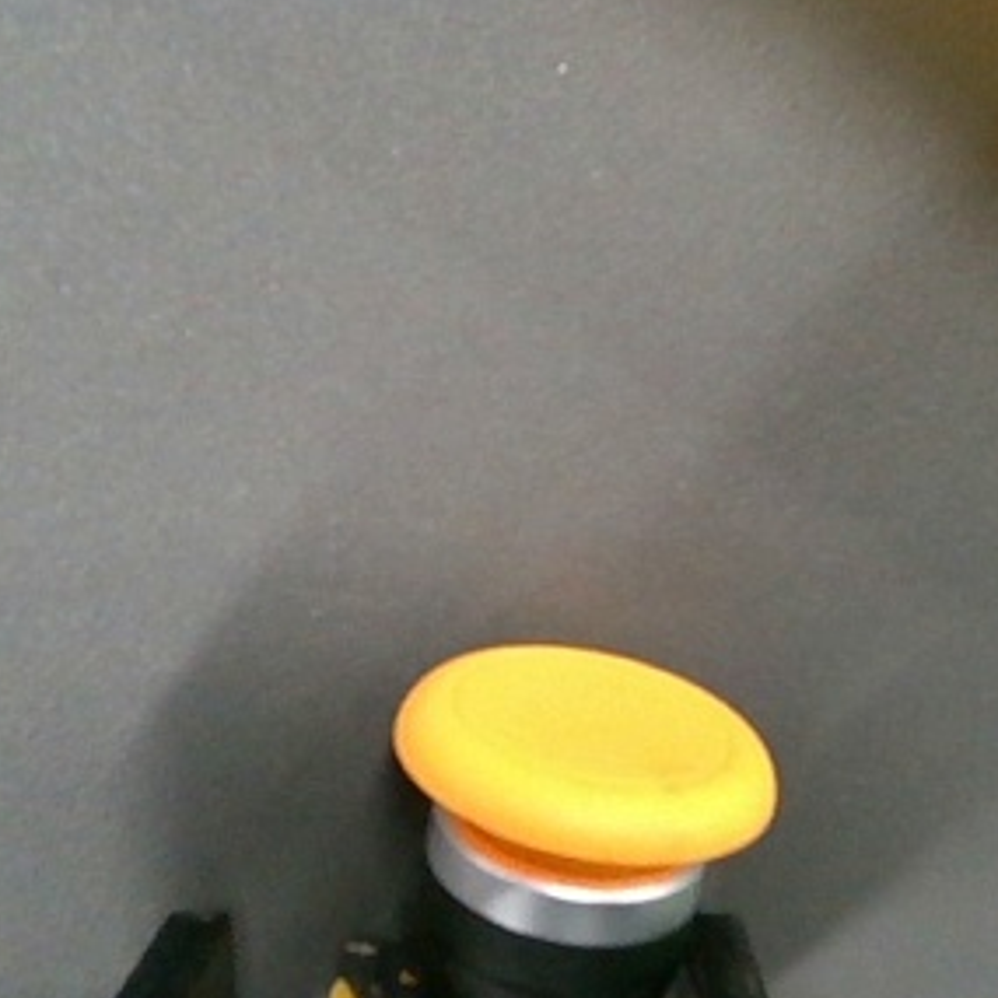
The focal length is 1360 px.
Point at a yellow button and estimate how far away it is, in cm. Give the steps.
Position in the image: (579, 754)
Edge pixels: (397, 718), (775, 794)
Span in pixels = √((775 - 397)² + (794 - 718)²) = 386 px
Physical span ≈ 3.8 cm
Distance = focal length · physical span / span in pixels = 1360 · 3.8 / 386 = 13.4 cm
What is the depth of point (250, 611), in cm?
15.1
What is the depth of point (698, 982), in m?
0.140
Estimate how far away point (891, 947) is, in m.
0.172
